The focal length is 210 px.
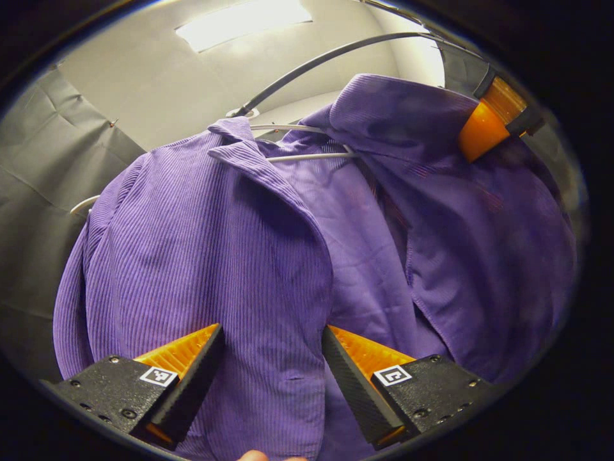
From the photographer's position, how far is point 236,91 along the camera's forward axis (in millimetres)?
1574

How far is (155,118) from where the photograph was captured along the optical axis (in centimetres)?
139.1

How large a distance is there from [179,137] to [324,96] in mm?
1797

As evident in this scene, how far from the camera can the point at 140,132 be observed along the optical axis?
141.4cm

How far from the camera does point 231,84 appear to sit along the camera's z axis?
1.48 metres

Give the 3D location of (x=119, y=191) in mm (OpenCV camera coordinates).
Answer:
(-203, -52, 151)

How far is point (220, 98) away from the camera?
1.58 m

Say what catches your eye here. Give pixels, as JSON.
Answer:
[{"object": "dark curved rail", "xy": [329, 56]}, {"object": "white wire hanger", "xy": [305, 157]}, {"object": "purple corduroy shirt", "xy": [223, 243]}, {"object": "ceiling light", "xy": [242, 25]}]

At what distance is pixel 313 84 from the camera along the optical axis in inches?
69.87

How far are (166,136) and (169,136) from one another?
0.101 ft

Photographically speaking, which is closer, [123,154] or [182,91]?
[123,154]

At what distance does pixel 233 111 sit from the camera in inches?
11.52

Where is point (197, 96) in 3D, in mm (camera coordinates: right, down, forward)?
(-1022, -1582, 1432)

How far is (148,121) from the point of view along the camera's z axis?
1366 mm

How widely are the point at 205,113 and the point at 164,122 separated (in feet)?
1.57

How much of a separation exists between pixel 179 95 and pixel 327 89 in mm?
1666

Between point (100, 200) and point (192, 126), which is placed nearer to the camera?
point (100, 200)
